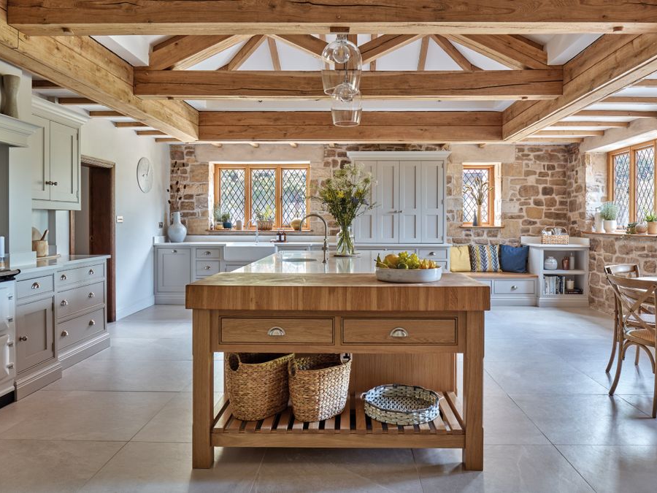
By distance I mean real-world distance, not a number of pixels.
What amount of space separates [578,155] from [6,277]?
24.0 feet

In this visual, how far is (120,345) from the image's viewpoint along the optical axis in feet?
16.6

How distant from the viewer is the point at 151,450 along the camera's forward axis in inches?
106

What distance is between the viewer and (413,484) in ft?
7.57

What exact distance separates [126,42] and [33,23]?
1255mm

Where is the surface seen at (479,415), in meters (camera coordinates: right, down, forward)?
(0.73, 0.82, 2.40)

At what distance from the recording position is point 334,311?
2369 millimetres

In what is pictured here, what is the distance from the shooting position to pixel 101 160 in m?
5.92

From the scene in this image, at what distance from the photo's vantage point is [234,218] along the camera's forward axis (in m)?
8.24

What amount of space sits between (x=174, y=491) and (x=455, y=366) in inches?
66.7

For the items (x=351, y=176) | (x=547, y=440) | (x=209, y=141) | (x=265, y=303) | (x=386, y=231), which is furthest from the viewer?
(x=386, y=231)

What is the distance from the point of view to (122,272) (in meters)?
6.50

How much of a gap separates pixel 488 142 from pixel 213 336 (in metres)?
4.75

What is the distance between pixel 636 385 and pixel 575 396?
62cm

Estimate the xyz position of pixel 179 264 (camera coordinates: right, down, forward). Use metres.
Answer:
(-2.22, 0.27, 7.51)

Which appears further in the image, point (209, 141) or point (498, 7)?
point (209, 141)

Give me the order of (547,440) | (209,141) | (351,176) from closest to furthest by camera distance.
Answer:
1. (547,440)
2. (351,176)
3. (209,141)

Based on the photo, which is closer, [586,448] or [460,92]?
[586,448]

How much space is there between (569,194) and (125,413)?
7.12 metres

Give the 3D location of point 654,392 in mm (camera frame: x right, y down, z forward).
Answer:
(2096, 939, 3157)

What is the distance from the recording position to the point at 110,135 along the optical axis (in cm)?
612

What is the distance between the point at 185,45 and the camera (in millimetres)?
4443
